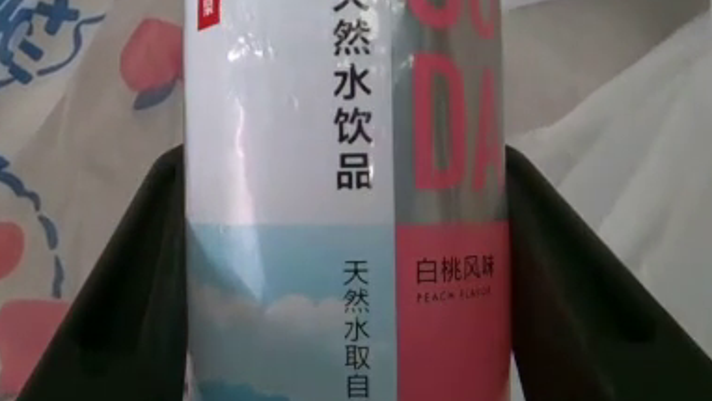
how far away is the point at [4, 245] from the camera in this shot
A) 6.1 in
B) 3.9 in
A)
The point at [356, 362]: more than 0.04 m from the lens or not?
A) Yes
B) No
A)
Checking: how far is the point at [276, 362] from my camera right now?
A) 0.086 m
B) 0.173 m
A)
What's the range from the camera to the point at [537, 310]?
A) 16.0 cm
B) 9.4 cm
B)
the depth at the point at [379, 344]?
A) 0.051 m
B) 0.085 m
B)
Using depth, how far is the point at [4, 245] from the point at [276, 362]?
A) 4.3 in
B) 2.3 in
A)
